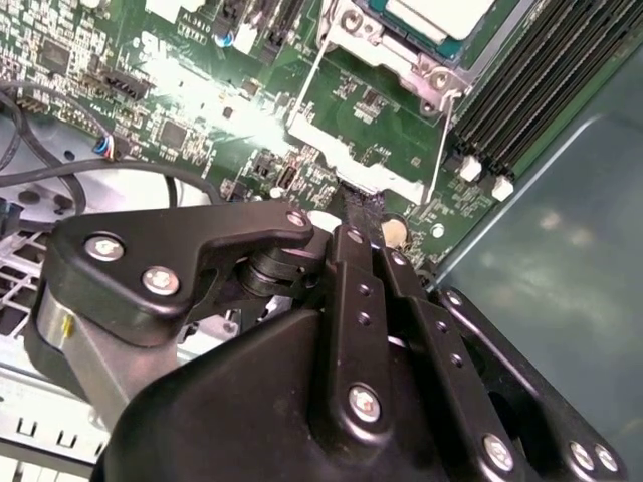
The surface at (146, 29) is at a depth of 7 in.
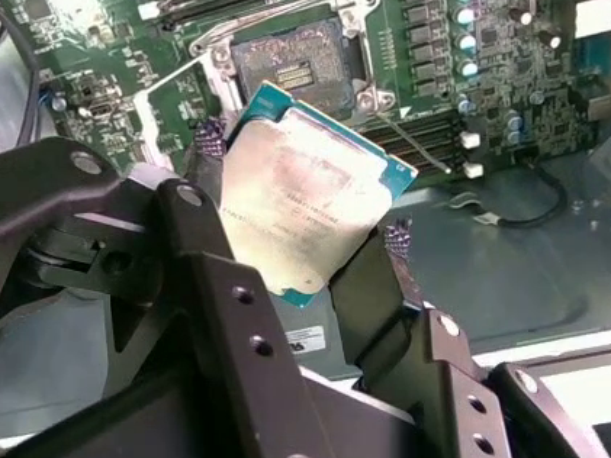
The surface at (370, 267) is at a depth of 6 in.
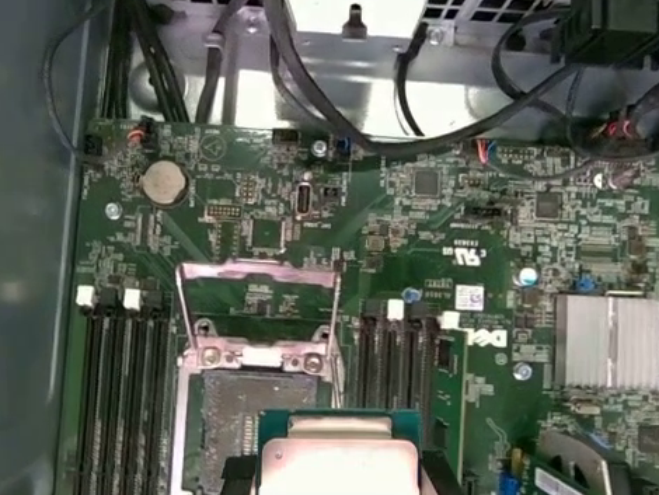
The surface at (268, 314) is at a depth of 10 in.
